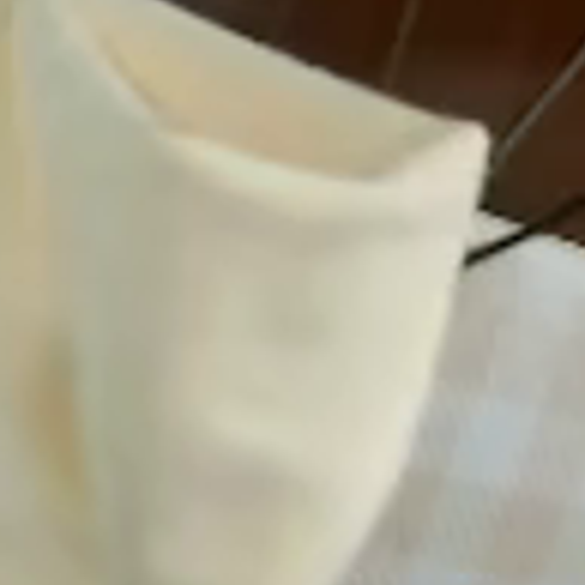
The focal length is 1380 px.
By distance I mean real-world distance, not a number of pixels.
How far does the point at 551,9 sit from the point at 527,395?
928 mm

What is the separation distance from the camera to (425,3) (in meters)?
1.345

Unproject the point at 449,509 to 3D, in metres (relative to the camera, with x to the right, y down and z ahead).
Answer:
(0.063, 0.088, 0.558)

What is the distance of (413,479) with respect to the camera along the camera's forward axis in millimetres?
547

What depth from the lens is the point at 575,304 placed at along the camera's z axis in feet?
1.906

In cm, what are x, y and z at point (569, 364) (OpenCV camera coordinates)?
(11.5, 3.0, 58.2)

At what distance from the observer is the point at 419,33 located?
1.346 meters

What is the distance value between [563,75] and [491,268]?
3.058 ft

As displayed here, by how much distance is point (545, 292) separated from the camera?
1.873 feet

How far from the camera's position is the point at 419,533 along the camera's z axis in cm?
55.1

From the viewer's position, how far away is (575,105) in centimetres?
145.5

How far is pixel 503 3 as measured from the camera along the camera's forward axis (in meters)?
1.393

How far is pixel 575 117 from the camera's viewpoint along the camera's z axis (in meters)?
1.457

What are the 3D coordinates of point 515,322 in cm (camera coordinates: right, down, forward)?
(9.0, 1.2, 56.3)
